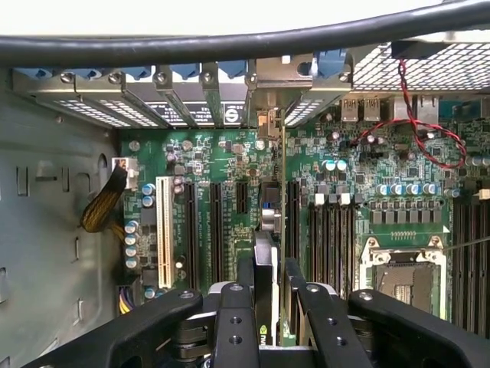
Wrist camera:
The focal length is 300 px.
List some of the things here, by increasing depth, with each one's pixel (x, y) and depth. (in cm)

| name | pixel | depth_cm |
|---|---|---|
| thick black cable | [96, 217] | 17.5 |
| green motherboard | [342, 196] | 23.1 |

